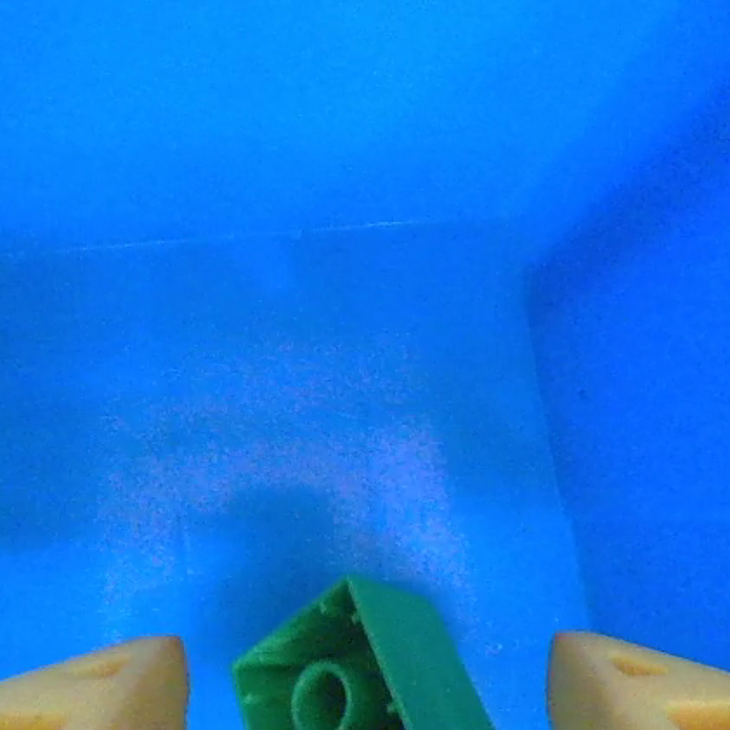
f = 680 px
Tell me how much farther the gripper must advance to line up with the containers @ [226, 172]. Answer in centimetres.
7 cm
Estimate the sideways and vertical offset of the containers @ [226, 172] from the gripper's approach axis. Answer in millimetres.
Left 26 mm and up 58 mm
